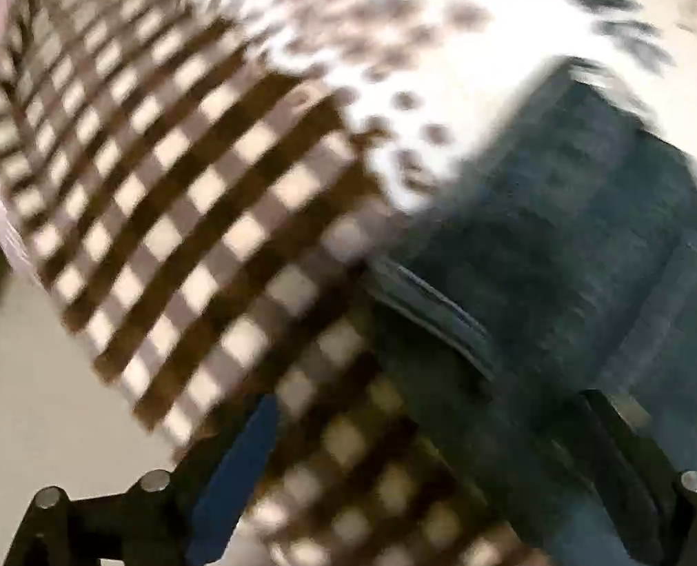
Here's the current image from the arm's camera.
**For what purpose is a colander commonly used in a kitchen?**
A colander is commonly used to drain water from foods such as pasta or washed vegetables.

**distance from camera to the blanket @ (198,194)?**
172 millimeters

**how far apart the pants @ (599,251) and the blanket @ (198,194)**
161 millimeters

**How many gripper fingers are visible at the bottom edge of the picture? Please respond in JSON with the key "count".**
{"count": 2}

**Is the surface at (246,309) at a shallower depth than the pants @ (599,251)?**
nope

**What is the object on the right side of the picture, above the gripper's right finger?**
It appears to be a dark blue denim garment.

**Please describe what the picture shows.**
The picture shows a gripper positioned over a dark denim garment that lies on brown-and-cream checked fabric, with a pale patterned fabric at the top.

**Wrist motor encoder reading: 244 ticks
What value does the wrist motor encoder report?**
244 ticks

